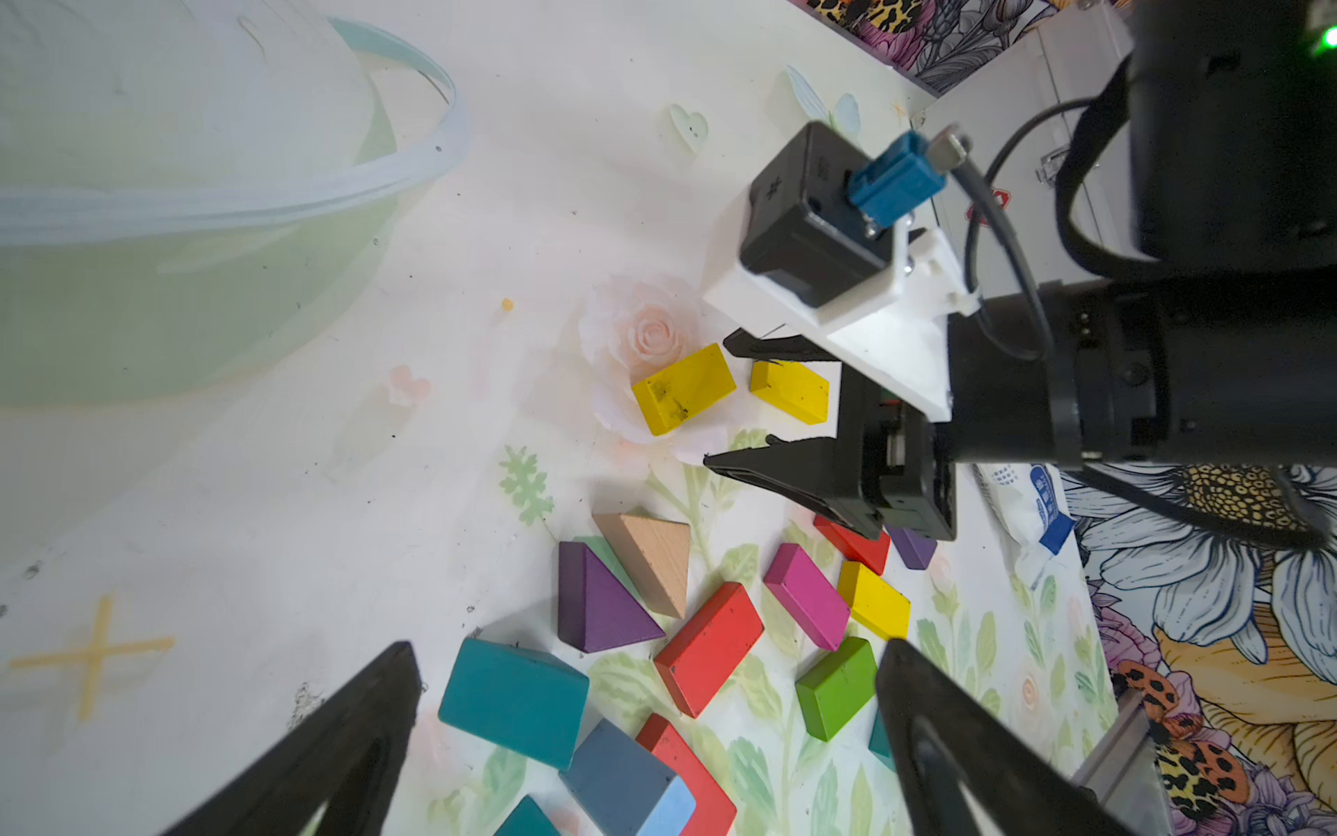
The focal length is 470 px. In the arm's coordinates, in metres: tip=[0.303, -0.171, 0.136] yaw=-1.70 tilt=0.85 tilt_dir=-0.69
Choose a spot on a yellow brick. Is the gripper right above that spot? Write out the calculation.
Yellow brick: at (684, 390)
Going straight down, the gripper lands at: (496, 589)
Offset right in the picture ≈ 0.097 m
Offset up in the picture ≈ 0.095 m
Picture right, in the arm's axes = (cos(yaw), sin(yaw)) = (cos(-1.70), sin(-1.70)) = (-0.129, -0.992)
Picture up, in the arm's axes = (-sin(yaw), cos(yaw)) = (0.992, -0.129)
Move = offset right × picture right + offset up × picture up = 0.097 × (-0.129, -0.992) + 0.095 × (0.992, -0.129) = (0.082, -0.108) m
New position = tip + move = (0.303, -0.171) + (0.082, -0.108) = (0.385, -0.279) m
Length of the move = √(0.082² + (-0.108)²) = 0.136 m
Lined up (within 0.02 m)? 0.136 ≥ 0.02, so no
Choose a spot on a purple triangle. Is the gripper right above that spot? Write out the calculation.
Purple triangle: at (601, 616)
Going straight down, the gripper lands at: (496, 589)
Offset right in the picture ≈ 0.038 m
Offset up in the picture ≈ -0.010 m
Picture right, in the arm's axes = (cos(yaw), sin(yaw)) = (cos(-1.70), sin(-1.70)) = (-0.129, -0.992)
Picture up, in the arm's axes = (-sin(yaw), cos(yaw)) = (0.992, -0.129)
Move = offset right × picture right + offset up × picture up = 0.038 × (-0.129, -0.992) + (-0.010) × (0.992, -0.129) = (-0.015, -0.036) m
New position = tip + move = (0.303, -0.171) + (-0.015, -0.036) = (0.288, -0.207) m
Length of the move = √((-0.015)² + (-0.036)²) = 0.039 m
Lined up (within 0.02 m)? 0.039 ≥ 0.02, so no
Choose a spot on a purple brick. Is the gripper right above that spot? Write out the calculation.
Purple brick: at (801, 587)
Going straight down, the gripper lands at: (496, 589)
Offset right in the picture ≈ 0.180 m
Offset up in the picture ≈ -0.010 m
Picture right, in the arm's axes = (cos(yaw), sin(yaw)) = (cos(-1.70), sin(-1.70)) = (-0.129, -0.992)
Picture up, in the arm's axes = (-sin(yaw), cos(yaw)) = (0.992, -0.129)
Move = offset right × picture right + offset up × picture up = 0.180 × (-0.129, -0.992) + (-0.010) × (0.992, -0.129) = (-0.033, -0.177) m
New position = tip + move = (0.303, -0.171) + (-0.033, -0.177) = (0.270, -0.348) m
Length of the move = √((-0.033)² + (-0.177)²) = 0.180 m
Lined up (within 0.02 m)? 0.180 ≥ 0.02, so no
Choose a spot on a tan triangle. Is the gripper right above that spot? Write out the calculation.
Tan triangle: at (652, 544)
Going straight down, the gripper lands at: (496, 589)
Offset right in the picture ≈ 0.063 m
Offset up in the picture ≈ 0.017 m
Picture right, in the arm's axes = (cos(yaw), sin(yaw)) = (cos(-1.70), sin(-1.70)) = (-0.129, -0.992)
Picture up, in the arm's axes = (-sin(yaw), cos(yaw)) = (0.992, -0.129)
Move = offset right × picture right + offset up × picture up = 0.063 × (-0.129, -0.992) + 0.017 × (0.992, -0.129) = (0.009, -0.065) m
New position = tip + move = (0.303, -0.171) + (0.009, -0.065) = (0.312, -0.236) m
Length of the move = √(0.009² + (-0.065)²) = 0.066 m
Lined up (within 0.02 m)? 0.066 ≥ 0.02, so no
